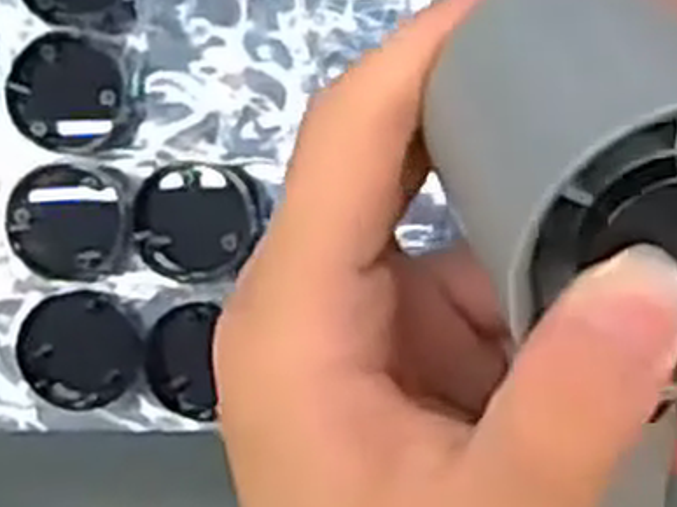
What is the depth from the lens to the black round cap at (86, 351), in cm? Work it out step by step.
Opposite edges: (15, 351), (143, 351)
True span parallel to the image plane ~ 3.3 cm
Apparent span = 143 - 15 = 128 px
Focal length ~ 1350 px
Depth = focal length * true span / apparent span = 1350 * 3.3 / 128 = 34.8 cm
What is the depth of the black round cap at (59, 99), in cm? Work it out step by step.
Opposite edges: (5, 91), (127, 91)
True span parallel to the image plane ~ 3.1 cm
Apparent span = 127 - 5 = 122 px
Depth = focal length * true span / apparent span = 1350 * 3.1 / 122 = 34.3 cm
